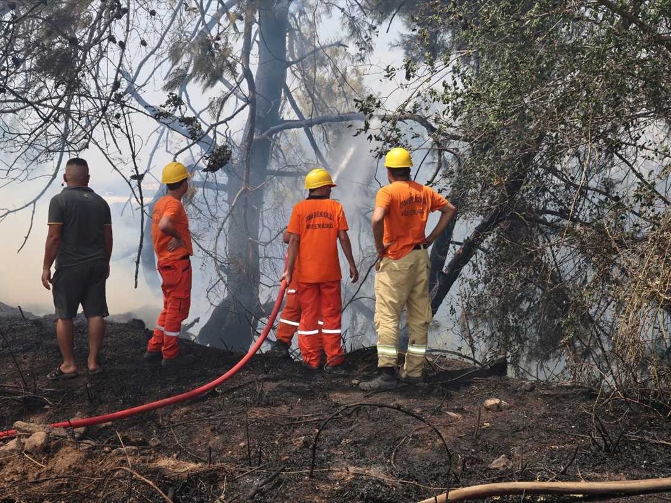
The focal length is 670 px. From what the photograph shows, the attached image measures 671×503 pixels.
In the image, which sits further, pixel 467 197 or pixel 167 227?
pixel 467 197

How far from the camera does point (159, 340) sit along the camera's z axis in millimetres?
5778

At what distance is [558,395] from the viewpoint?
15.2 ft

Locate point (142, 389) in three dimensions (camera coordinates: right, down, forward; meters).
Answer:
(-1.49, 1.07, 5.16)

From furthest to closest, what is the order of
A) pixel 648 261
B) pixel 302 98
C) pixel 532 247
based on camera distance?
pixel 302 98 → pixel 532 247 → pixel 648 261

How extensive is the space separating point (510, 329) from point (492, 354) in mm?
376

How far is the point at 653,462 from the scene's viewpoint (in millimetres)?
3375

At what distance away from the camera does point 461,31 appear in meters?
6.45

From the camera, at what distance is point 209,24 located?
11079 millimetres

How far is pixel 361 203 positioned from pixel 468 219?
8170mm

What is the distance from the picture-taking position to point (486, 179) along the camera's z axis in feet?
20.9

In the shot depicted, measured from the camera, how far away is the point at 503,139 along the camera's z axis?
619 centimetres

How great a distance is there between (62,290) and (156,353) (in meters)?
1.00

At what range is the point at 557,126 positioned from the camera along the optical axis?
17.6ft

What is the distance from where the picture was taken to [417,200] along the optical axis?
5.07 m

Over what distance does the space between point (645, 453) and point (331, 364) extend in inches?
106

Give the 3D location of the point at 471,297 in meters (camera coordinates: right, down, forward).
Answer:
(1.55, 0.52, 7.60)

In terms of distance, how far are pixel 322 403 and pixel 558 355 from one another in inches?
129

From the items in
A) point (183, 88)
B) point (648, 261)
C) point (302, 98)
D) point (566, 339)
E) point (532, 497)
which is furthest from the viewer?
point (302, 98)

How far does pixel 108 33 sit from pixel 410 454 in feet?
16.5

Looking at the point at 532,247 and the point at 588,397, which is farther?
the point at 532,247

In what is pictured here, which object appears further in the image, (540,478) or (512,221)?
(512,221)

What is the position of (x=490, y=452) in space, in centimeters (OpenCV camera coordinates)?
(84, 109, 364)
